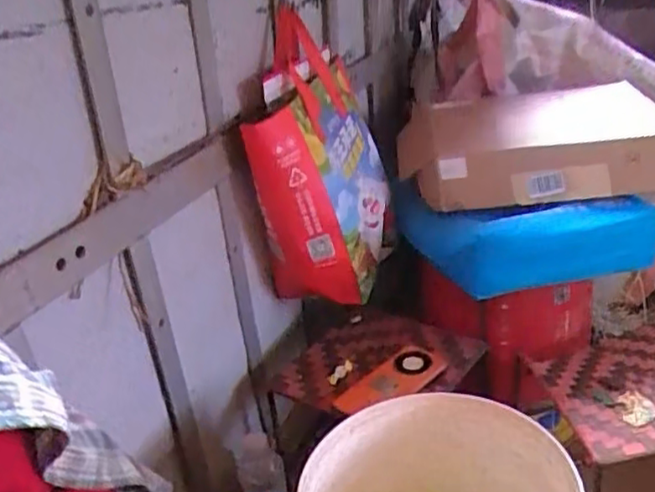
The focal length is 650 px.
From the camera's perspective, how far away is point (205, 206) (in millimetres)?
829

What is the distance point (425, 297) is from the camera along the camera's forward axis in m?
1.006

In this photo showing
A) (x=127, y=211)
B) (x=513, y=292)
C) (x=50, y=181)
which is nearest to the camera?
(x=50, y=181)

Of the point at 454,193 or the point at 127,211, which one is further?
the point at 454,193

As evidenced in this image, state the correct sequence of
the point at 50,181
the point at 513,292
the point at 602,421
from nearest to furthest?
1. the point at 50,181
2. the point at 602,421
3. the point at 513,292

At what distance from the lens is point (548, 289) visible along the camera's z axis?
2.832 ft

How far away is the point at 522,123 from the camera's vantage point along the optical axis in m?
1.066

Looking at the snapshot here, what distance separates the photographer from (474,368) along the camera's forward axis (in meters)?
0.881

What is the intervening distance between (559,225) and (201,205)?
46.1 centimetres

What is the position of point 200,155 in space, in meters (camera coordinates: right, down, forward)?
(-0.146, -0.104, 0.764)

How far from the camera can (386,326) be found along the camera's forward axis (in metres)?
0.971

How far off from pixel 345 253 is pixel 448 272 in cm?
15.4

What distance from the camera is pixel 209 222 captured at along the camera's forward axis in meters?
0.845

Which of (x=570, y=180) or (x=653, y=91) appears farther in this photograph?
(x=653, y=91)

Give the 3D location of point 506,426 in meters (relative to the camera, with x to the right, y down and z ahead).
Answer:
(0.191, 0.192, 0.683)

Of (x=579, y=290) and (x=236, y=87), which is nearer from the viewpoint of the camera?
(x=236, y=87)

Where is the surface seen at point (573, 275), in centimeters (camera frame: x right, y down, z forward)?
(33.3, 4.0, 85.7)

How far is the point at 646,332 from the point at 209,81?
681mm

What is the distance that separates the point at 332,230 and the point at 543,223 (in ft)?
0.922

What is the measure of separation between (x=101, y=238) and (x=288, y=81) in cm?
31.3

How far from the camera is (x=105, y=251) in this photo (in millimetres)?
643

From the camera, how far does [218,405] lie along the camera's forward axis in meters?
0.915

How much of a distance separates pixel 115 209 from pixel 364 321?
0.457 m
